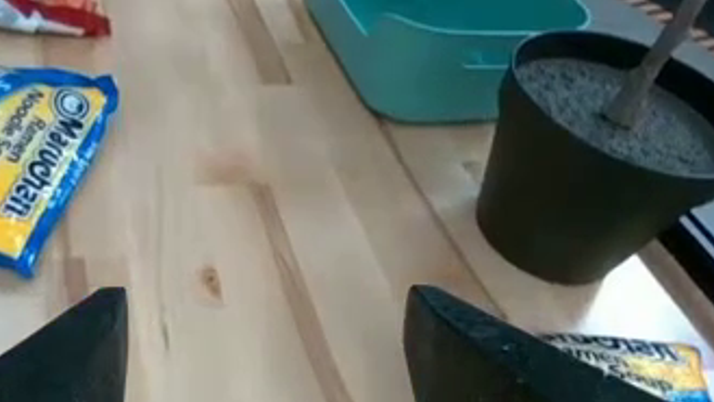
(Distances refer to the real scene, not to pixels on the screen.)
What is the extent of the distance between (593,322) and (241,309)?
0.609ft

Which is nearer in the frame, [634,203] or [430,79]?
[634,203]

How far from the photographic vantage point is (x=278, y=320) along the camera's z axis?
0.34m

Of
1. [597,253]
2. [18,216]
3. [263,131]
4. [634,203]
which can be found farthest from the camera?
[263,131]

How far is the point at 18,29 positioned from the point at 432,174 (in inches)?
11.42

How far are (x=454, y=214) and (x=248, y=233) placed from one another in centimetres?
12.7

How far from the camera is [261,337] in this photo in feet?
1.08

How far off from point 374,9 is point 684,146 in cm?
28.7

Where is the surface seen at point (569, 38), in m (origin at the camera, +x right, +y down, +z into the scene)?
(0.114, -0.090, 0.419)

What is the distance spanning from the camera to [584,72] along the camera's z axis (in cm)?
41.8

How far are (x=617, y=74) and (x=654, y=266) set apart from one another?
0.11 metres

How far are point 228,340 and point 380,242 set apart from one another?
111mm

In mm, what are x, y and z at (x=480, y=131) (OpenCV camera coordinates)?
(80, -47, 501)

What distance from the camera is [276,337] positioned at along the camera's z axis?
13.11 inches

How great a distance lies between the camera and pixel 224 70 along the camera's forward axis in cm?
47.9

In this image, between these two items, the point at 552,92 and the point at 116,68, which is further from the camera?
the point at 116,68

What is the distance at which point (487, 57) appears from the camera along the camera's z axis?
17.71 inches

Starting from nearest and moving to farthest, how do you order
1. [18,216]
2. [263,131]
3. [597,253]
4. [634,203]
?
1. [18,216]
2. [634,203]
3. [597,253]
4. [263,131]

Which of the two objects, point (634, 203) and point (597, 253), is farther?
point (597, 253)

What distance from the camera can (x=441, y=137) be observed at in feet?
1.59

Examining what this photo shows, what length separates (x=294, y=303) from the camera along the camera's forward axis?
350 millimetres

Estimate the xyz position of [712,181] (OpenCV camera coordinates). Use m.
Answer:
(0.154, -0.009, 0.348)

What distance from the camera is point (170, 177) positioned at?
0.39m
